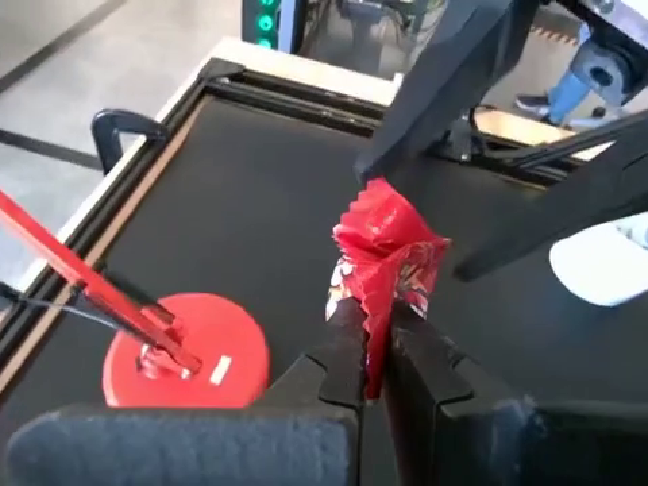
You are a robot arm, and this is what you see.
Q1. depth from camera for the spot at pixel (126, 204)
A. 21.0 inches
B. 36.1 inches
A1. A

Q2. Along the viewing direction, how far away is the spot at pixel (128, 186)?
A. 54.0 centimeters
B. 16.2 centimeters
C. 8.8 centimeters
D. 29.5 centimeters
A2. A

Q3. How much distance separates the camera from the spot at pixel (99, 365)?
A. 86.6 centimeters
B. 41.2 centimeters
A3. B

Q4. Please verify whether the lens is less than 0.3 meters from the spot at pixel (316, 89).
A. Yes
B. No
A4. B

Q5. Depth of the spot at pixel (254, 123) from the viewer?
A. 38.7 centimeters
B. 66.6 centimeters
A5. B

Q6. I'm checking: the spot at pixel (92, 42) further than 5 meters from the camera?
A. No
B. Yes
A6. A

